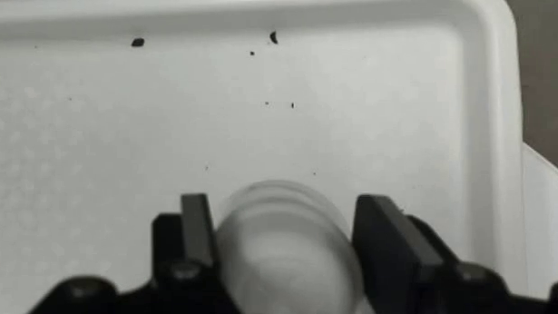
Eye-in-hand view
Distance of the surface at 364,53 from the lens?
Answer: 34.0 cm.
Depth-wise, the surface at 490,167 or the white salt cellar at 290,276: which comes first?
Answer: Going with the white salt cellar at 290,276.
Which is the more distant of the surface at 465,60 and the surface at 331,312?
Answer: The surface at 465,60, by depth.
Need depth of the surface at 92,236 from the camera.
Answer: The depth is 33.1 cm.
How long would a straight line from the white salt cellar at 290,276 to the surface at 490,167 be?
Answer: I get 19.1 cm.
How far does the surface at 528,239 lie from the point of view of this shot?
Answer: Maybe 33.4 cm.
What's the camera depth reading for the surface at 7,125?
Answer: 33.6 cm or so.
